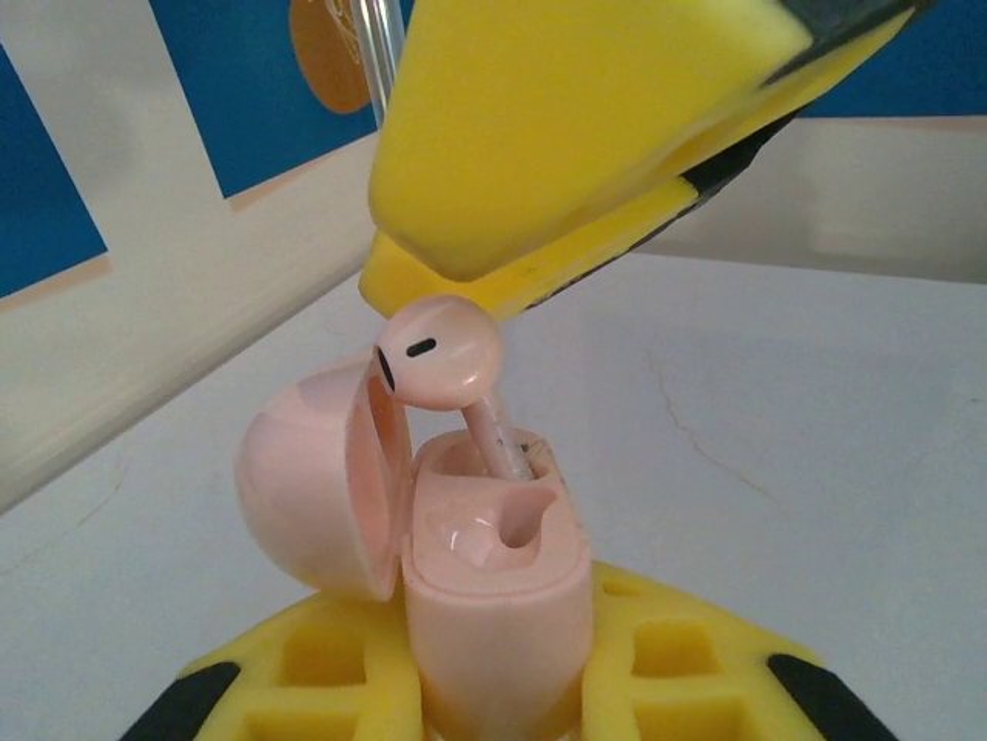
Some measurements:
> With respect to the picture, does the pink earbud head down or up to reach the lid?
Down.
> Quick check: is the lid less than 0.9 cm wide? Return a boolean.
False
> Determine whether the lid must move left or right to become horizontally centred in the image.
Right.
